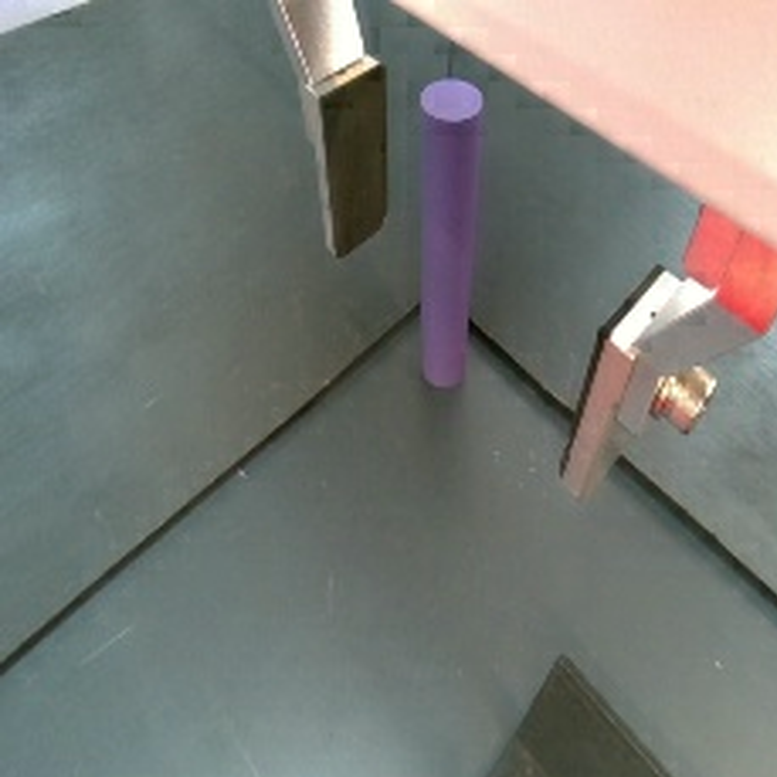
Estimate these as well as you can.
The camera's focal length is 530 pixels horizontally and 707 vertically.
Query: How much jaw opening does the slim purple peg require? (in inches)
Result: 1.1 inches
Query: Quick one: depth of the slim purple peg? (in inches)
Result: 11.8 inches
